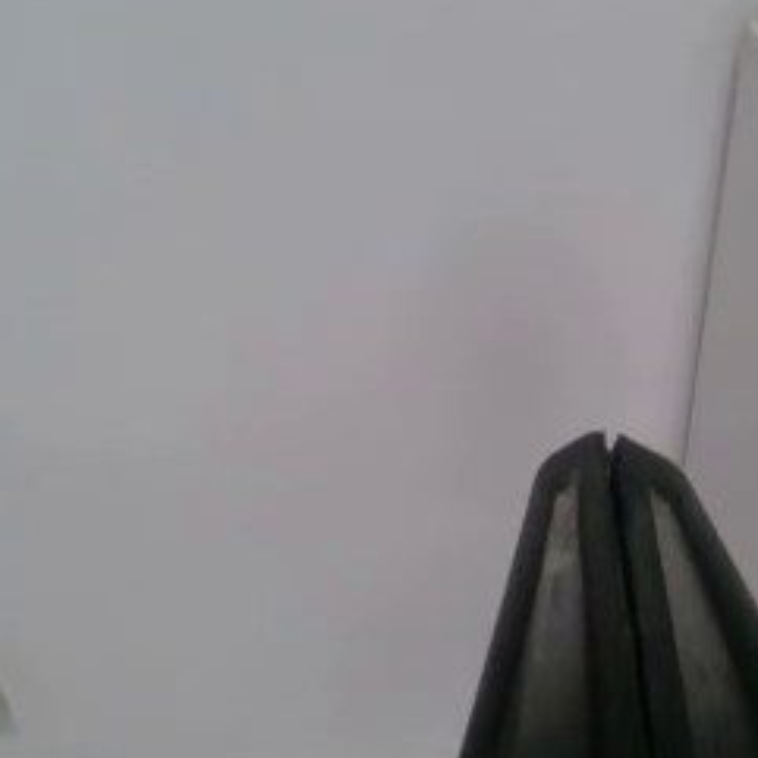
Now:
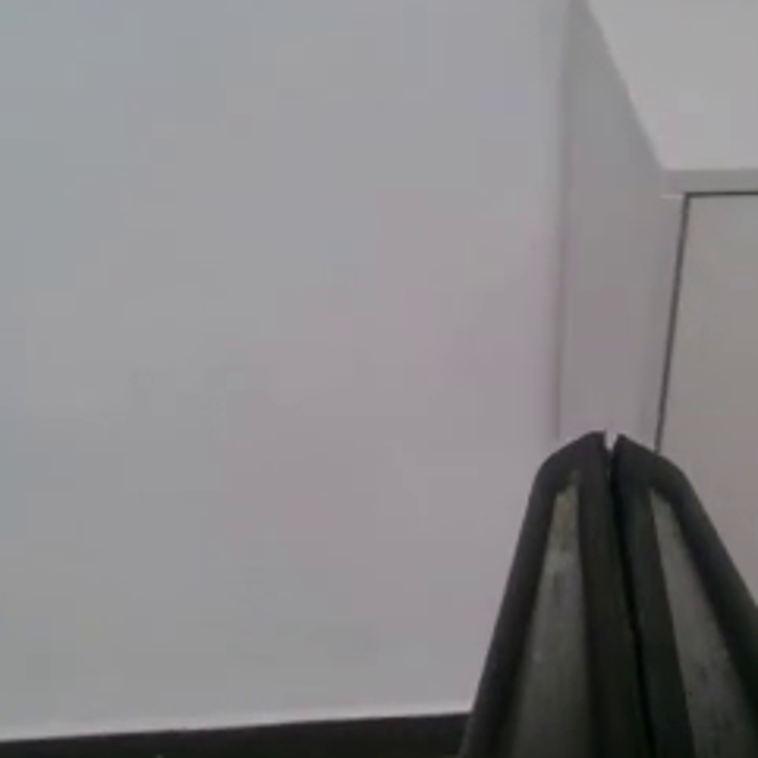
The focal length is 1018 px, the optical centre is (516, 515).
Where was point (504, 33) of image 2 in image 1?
[656, 76]
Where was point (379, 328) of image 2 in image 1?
[493, 394]
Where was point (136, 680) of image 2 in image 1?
[207, 754]
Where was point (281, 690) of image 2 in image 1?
out of view
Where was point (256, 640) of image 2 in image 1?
[337, 713]
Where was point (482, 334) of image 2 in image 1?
[605, 400]
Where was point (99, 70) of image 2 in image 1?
[203, 119]
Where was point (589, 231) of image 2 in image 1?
out of view
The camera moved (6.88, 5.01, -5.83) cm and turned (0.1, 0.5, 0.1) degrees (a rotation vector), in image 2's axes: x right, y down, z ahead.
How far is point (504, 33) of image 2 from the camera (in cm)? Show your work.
Same point in image 1: (656, 76)
Lens distortion: small
Without the rotation = (656, 76) rotated by (-0.1, -0.5, -0.1) degrees = (646, 78)
Shift in x = 646 - 504 = 142 px
Pixels from centre = 646 - 516 = 130 px
Depth = (focal length * move right - pixels from centre * move ahead) / shift = (1018 * 6.88 - 130 * (-5.83)) / 142 = (7003.84 - (-757.9)) / 142 = 7761.74 / 142 = 54.7 cm
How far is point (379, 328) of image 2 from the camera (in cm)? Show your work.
Same point in image 1: (493, 394)
Lens distortion: small
Without the rotation = (493, 394) rotated by (-0.1, -0.5, -0.1) degrees = (484, 396)
Shift in x = 484 - 379 = 105 px
Pixels from centre = 484 - 516 = -32 px
Depth = (focal length * move right - pixels from centre * move ahead) / shift = (1018 * 6.88 - (-32) * (-5.83)) / 105 = (7003.84 - 186.56) / 105 = 6817.28 / 105 = 64.9 cm
